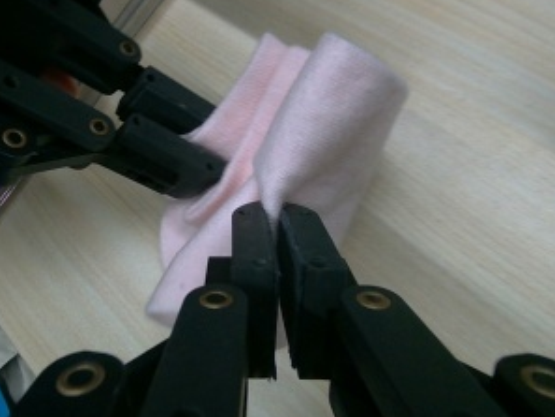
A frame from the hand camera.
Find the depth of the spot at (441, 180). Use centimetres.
14.7 cm
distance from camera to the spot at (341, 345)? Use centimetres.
6.9 cm
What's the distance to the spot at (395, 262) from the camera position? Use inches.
5.6 in
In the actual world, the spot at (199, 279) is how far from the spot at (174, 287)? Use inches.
0.3 in
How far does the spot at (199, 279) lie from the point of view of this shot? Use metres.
0.098 m
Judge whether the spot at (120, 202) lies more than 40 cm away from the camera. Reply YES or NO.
NO
